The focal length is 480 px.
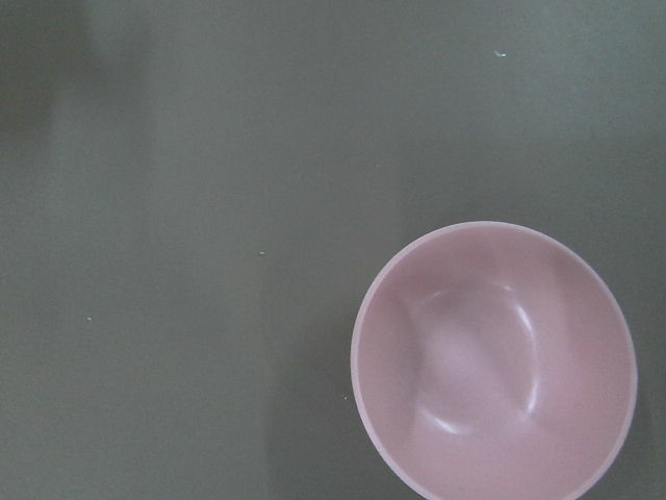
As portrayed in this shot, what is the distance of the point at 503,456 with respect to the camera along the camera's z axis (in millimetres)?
237

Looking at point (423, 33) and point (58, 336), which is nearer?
point (58, 336)

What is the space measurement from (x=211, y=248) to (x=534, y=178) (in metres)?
0.19

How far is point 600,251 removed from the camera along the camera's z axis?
28.6 centimetres

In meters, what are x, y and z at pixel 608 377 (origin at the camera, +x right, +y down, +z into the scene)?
(0.127, 0.058, 0.223)

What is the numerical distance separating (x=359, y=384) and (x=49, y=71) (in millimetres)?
249

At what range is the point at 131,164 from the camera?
0.896 ft

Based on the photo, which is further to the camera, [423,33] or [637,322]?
[423,33]

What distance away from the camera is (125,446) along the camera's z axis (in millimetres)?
247

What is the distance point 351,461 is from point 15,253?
0.692 feet

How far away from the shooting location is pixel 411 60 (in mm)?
297

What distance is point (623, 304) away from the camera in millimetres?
281

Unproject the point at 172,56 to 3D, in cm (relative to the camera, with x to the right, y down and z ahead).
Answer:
(-9.5, -11.6, 28.6)

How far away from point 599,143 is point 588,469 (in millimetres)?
192

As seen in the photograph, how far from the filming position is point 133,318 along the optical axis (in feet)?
0.85

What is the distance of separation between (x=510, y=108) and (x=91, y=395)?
288 mm

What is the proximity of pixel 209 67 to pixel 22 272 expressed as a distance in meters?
0.15

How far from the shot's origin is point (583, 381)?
0.23 m

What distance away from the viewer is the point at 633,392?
0.701 ft

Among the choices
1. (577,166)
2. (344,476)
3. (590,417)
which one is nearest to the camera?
(590,417)

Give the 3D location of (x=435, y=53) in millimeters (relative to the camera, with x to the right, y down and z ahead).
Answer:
(63, -123, 300)

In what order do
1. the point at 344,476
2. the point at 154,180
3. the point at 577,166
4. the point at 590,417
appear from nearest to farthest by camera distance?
the point at 590,417 < the point at 344,476 < the point at 154,180 < the point at 577,166

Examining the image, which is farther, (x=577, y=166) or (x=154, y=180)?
(x=577, y=166)
